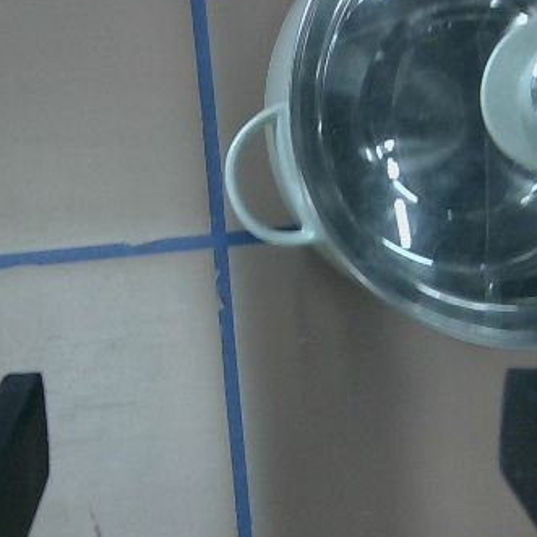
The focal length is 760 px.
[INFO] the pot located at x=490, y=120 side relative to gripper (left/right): Right
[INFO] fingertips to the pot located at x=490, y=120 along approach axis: 7.6 in
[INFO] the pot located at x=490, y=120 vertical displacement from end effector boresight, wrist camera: 1.5 in up
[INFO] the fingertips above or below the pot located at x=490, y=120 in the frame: Below
